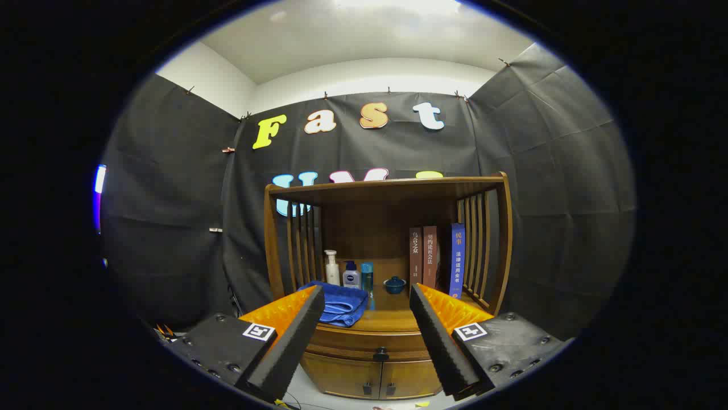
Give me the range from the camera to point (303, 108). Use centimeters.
111.1 centimeters
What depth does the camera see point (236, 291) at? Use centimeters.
106.4 centimeters
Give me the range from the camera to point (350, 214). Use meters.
0.759 meters
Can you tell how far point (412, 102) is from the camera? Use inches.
40.7 inches
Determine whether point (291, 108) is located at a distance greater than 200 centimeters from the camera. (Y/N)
N
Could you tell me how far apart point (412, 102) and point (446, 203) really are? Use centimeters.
87.6 centimeters
